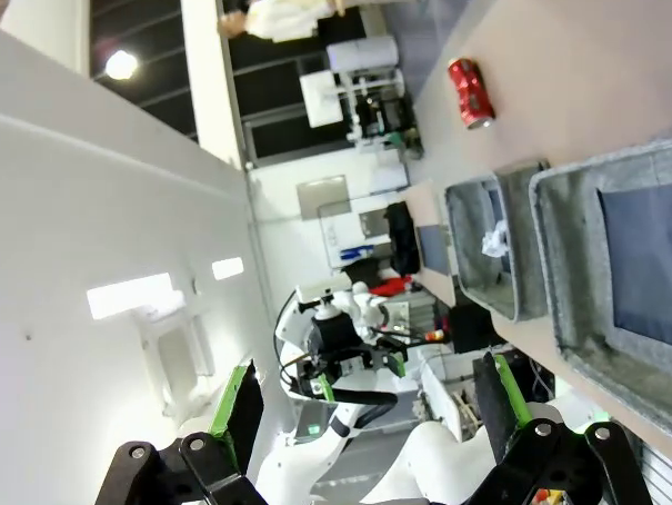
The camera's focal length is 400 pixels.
### Tell which is farther away: point 669,359 or point 408,268.
A. point 669,359 B. point 408,268
B

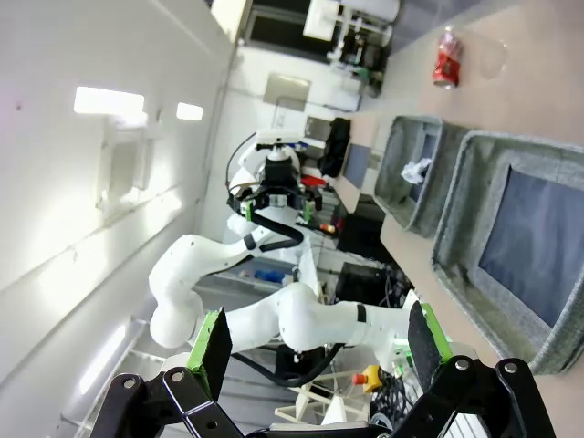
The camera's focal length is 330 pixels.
### Tell which is farther away: the red can at 445,58 or point 157,22.
A. the red can at 445,58 B. point 157,22
B

